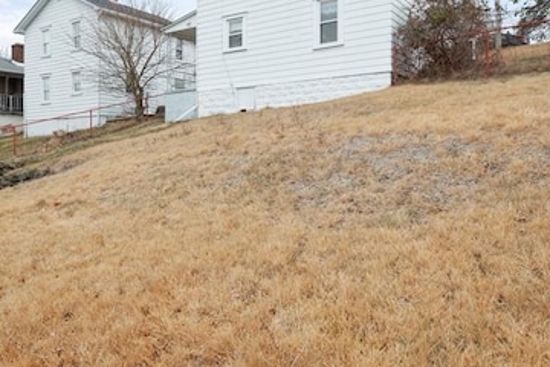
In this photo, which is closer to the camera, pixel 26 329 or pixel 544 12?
pixel 26 329

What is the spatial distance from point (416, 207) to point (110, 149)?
938cm

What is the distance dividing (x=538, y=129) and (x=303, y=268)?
429 cm

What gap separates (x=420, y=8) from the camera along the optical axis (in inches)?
529

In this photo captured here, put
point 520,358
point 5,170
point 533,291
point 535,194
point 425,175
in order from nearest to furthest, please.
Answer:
1. point 520,358
2. point 533,291
3. point 535,194
4. point 425,175
5. point 5,170

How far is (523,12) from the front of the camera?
25.0 meters

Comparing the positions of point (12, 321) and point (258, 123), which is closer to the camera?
point (12, 321)

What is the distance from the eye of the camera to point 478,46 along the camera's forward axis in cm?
1322

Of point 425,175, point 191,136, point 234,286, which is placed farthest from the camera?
point 191,136

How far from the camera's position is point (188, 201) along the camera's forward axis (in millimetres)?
6152

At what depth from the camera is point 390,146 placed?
6.84 m

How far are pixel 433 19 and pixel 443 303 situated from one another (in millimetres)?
11428

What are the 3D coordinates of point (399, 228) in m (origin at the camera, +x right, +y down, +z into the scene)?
(1.10, 0.39, 4.36)

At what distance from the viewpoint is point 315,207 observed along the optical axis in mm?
5276

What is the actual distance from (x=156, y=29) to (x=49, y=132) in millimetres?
8259

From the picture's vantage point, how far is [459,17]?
12.7 meters

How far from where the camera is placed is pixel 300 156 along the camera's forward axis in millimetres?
7138

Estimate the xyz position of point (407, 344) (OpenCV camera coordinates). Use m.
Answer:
(0.73, 0.90, 2.78)

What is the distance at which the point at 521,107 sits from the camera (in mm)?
7528

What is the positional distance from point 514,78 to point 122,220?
31.9 feet

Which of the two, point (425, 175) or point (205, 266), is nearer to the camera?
point (205, 266)

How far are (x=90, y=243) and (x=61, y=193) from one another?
10.6ft

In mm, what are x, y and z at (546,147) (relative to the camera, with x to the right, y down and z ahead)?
(3153, -439, 5724)
